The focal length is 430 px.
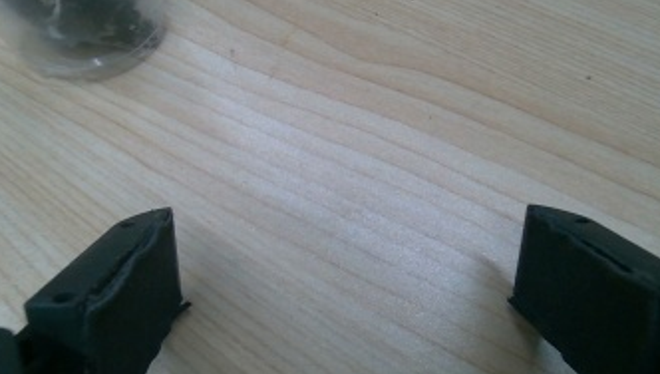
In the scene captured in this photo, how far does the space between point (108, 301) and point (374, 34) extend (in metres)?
0.119

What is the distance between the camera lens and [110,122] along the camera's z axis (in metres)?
0.125

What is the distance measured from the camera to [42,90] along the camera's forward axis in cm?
13.0

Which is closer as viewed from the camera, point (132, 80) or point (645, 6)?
point (132, 80)

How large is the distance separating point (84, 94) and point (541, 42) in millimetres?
147

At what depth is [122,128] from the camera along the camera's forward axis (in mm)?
124

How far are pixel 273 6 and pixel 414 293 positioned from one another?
109mm

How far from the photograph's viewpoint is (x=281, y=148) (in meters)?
0.122

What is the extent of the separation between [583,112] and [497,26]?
0.136 ft

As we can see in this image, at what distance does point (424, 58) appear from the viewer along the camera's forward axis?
141 millimetres

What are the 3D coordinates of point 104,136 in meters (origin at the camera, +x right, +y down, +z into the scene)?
(-0.065, -0.015, 0.122)

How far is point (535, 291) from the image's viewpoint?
0.080m

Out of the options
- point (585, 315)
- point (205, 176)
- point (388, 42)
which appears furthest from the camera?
point (388, 42)

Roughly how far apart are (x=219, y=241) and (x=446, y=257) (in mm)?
56

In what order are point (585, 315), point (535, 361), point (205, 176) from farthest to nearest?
point (205, 176), point (535, 361), point (585, 315)

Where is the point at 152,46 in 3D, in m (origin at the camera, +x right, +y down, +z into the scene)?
(-0.058, -0.046, 0.139)

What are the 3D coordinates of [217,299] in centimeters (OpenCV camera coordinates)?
(-2.6, 2.6, 9.9)

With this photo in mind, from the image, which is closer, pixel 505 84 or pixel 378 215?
pixel 378 215

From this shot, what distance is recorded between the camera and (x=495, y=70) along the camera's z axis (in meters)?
0.139

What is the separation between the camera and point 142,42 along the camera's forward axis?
13.6cm

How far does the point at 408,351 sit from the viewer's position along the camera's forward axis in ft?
0.310

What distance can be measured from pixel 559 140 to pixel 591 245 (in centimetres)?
6.6

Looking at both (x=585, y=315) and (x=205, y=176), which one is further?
(x=205, y=176)
